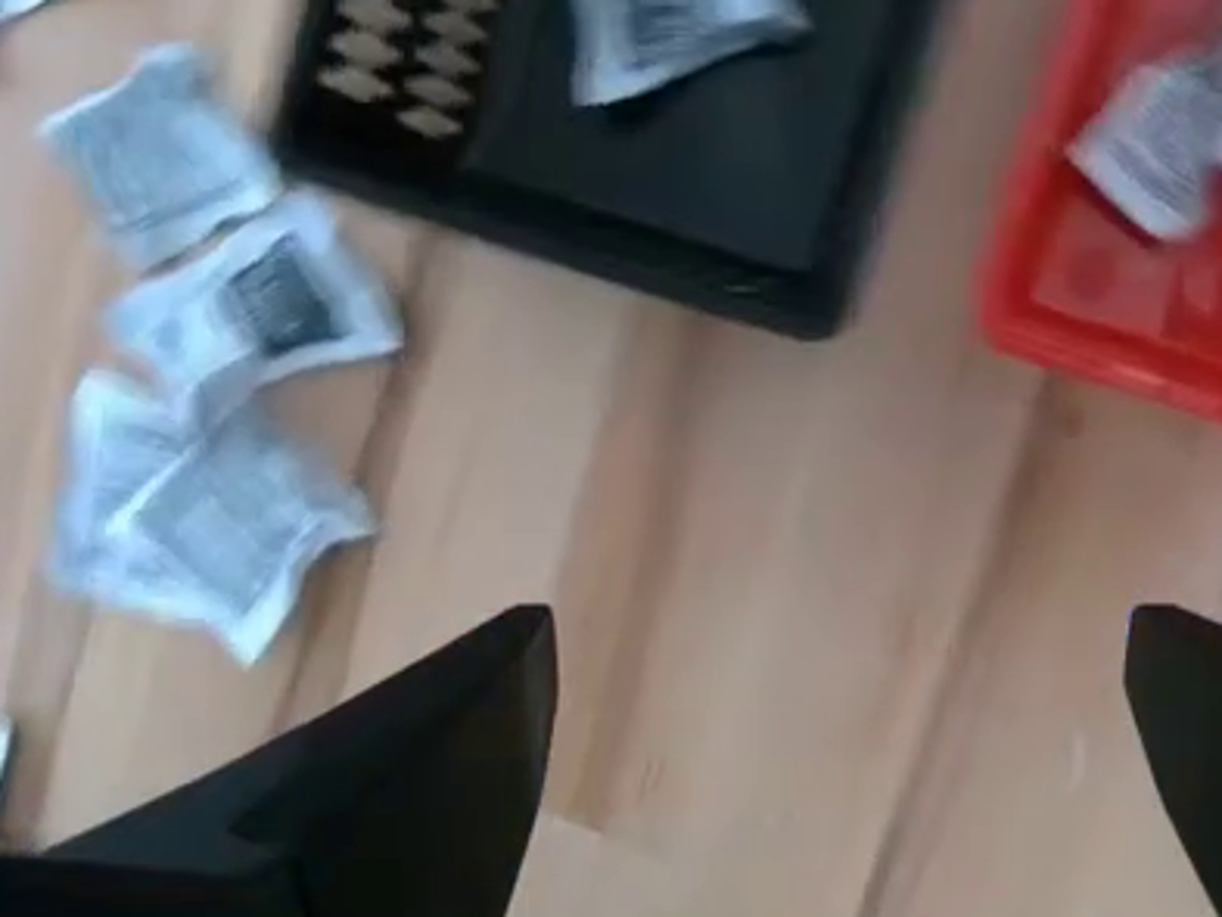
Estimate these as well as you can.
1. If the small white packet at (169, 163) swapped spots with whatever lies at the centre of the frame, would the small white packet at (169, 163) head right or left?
right
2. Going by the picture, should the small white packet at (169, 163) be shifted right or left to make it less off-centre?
right
